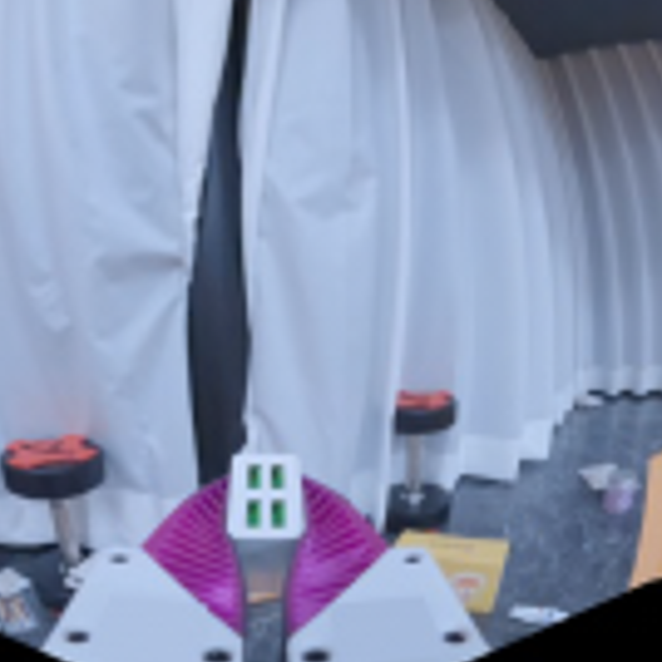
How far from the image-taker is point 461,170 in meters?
0.904

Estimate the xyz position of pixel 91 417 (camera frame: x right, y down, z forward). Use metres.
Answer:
(-0.344, 0.130, 0.552)

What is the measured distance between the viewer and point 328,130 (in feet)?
1.941

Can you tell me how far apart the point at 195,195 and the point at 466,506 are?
0.825 meters

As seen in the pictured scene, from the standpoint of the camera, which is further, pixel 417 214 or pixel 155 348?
pixel 417 214

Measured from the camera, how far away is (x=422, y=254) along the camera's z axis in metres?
0.848

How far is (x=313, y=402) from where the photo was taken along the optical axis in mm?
645

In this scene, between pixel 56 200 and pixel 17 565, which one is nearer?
pixel 56 200

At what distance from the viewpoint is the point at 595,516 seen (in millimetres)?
716

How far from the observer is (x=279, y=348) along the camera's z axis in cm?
63.8

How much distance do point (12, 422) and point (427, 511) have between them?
77.6 centimetres

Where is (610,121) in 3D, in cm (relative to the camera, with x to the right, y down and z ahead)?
(126.7, -87.4, 140.3)

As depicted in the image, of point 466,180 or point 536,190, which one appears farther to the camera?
point 536,190

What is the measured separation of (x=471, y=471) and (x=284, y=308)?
685 mm

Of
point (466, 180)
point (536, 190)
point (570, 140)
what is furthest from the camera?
point (570, 140)

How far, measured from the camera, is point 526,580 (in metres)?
0.566

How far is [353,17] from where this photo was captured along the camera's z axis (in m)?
0.587

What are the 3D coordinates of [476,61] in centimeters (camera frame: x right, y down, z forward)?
(37.6, -63.1, 84.5)

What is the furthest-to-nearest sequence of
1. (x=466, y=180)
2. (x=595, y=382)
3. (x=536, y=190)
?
1. (x=595, y=382)
2. (x=536, y=190)
3. (x=466, y=180)

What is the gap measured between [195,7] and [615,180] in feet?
5.737

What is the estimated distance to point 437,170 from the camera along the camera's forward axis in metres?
0.816

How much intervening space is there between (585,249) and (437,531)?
4.568 ft

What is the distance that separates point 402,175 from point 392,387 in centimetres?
36.7
